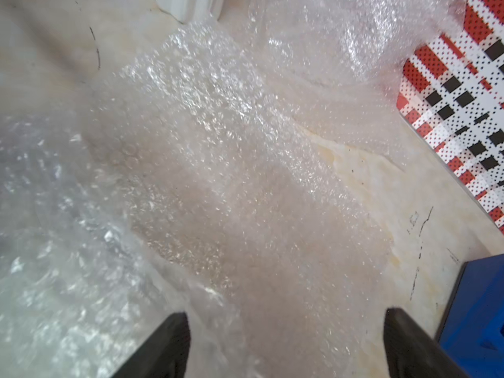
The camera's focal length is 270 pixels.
If the camera image were accidentally flipped horizontally twice, which side of the gripper would the blue tape dispenser at (x=492, y=319) be on, left or right?
Right

Suppose you trimmed away the right half of the picture. Would most of the blue tape dispenser at (x=492, y=319) remain?
No

